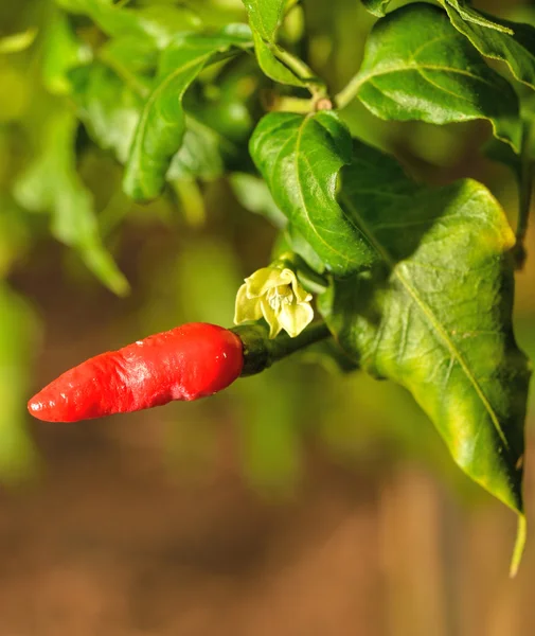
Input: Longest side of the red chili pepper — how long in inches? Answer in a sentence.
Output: The physical length of the red chili pepper comes to roughly 1.1 inches.
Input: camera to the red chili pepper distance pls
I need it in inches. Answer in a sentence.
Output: The range from the camera to the red chili pepper is 5.9 inches.
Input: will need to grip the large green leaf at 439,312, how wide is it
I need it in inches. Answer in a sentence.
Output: A gripper closing on the large green leaf at 439,312 needs an opening of about 1.0 inches.
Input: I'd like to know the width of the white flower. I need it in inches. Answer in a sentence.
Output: The real-world width of the white flower is close to 0.4 inches.
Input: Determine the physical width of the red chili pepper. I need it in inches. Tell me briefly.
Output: The red chili pepper measures 0.3 inches across.
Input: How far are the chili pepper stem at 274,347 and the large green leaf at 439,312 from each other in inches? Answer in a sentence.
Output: The chili pepper stem at 274,347 and the large green leaf at 439,312 are 1.0 inches apart.
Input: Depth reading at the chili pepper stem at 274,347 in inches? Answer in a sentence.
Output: Looking through the camera, the chili pepper stem at 274,347 is about 6.4 inches away.
